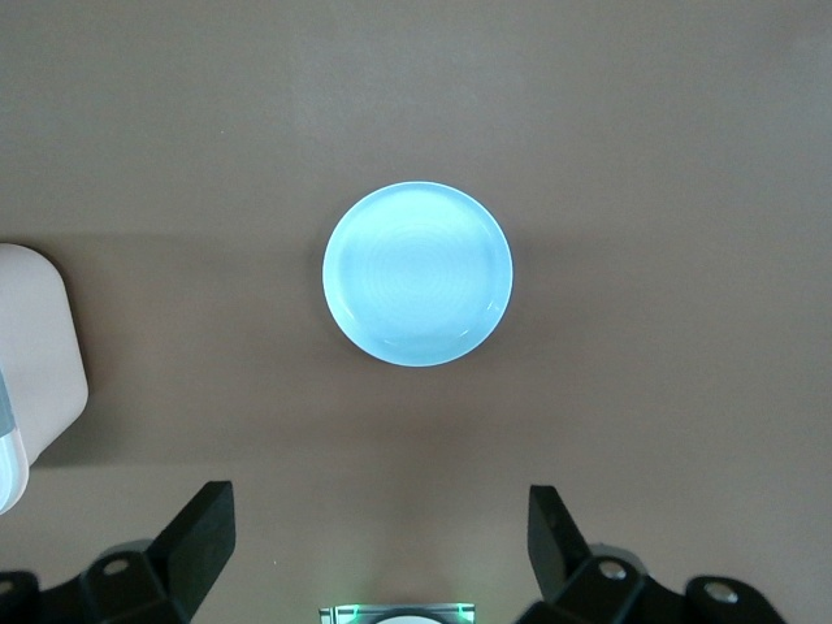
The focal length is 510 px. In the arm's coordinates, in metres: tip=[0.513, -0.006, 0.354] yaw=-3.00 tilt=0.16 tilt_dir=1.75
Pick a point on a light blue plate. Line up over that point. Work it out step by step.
Light blue plate: pixel (417, 259)
Spot straight below the gripper: (402, 279)
Error right in the picture ≈ 0.015 m
Error up in the picture ≈ 0.020 m
Picture right, in the arm's axes = (cos(yaw), sin(yaw)) = (cos(-3.00), sin(-3.00)) = (-0.990, -0.141)
Picture up, in the arm's axes = (-sin(yaw), cos(yaw)) = (0.141, -0.990)
Move = error right · picture right + error up · picture up = 0.015 · (-0.990, -0.141) + 0.020 · (0.141, -0.990) = (-0.012, -0.022) m
Goal = tip + move = (0.513, -0.006) + (-0.012, -0.022) = (0.501, -0.028) m
Length of the move = √((-0.012)² + (-0.022)²) = 0.025 m
Lined up already (within 0.02 m)? 0.025 ≥ 0.02, so no
